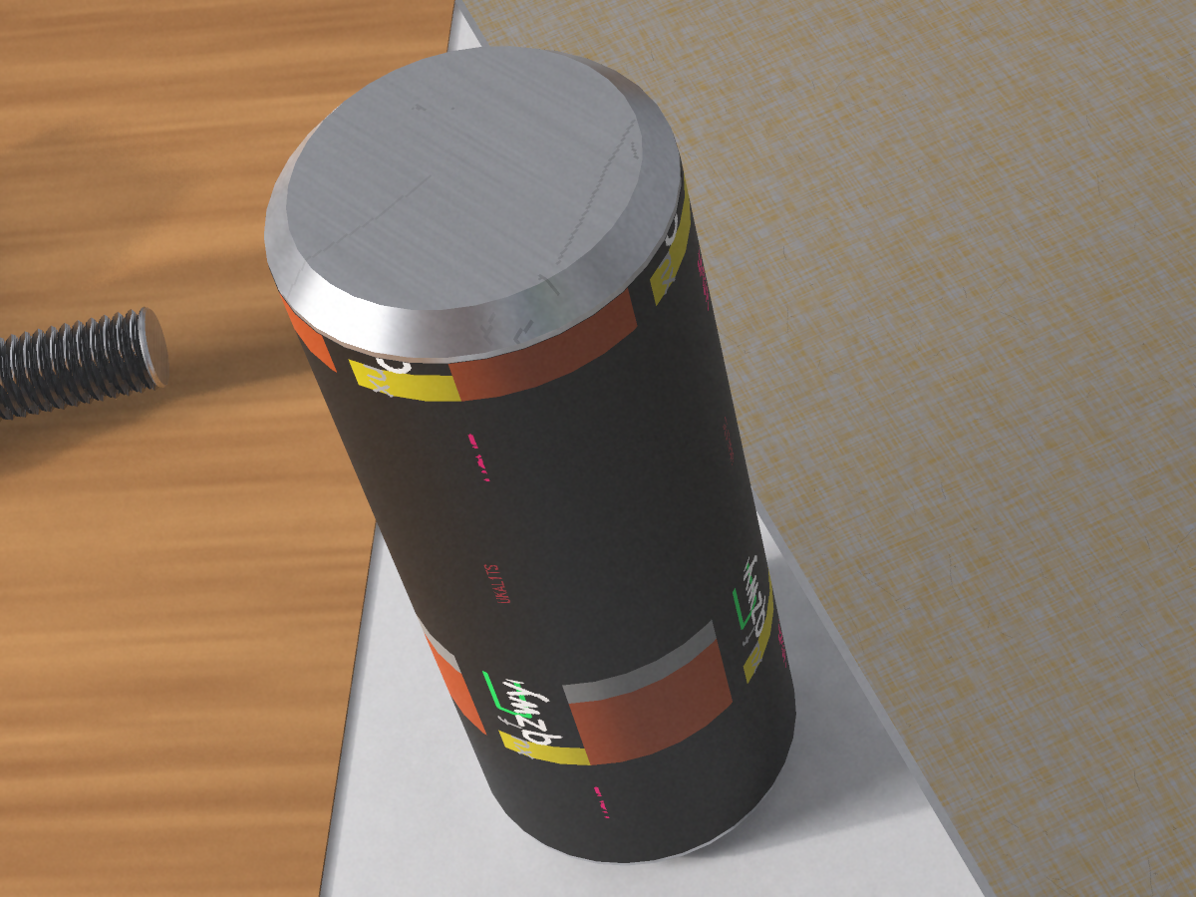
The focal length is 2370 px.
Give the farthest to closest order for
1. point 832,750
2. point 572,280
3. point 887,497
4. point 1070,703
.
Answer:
point 887,497
point 1070,703
point 832,750
point 572,280

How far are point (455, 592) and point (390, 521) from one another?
0.01 m

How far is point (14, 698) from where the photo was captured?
423 millimetres

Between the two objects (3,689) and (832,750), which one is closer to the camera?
(832,750)

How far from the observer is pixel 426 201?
0.29 m

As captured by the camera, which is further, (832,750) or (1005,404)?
(1005,404)

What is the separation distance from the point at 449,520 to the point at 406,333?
0.04 m

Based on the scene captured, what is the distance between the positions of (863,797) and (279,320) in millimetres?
160

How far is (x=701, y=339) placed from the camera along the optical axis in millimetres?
305

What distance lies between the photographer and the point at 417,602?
33.8cm

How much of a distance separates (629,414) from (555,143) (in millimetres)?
35

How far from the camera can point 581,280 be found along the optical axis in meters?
0.28

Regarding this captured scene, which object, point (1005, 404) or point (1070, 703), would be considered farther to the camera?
point (1005, 404)

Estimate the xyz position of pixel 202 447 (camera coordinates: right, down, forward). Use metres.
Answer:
(-0.075, 0.000, 0.452)

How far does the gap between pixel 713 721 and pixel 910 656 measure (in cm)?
117.7

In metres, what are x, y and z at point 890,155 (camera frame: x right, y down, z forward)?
(0.220, -0.220, 1.786)

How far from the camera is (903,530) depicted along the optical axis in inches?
61.93

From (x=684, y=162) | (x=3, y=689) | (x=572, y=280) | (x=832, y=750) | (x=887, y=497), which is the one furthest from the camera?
(x=684, y=162)

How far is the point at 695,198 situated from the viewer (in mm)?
1795

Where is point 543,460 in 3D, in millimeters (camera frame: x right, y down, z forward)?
(-7, 2, 295)

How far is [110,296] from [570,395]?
0.22 metres

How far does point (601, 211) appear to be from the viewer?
0.931 feet

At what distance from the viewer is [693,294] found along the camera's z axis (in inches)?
11.79
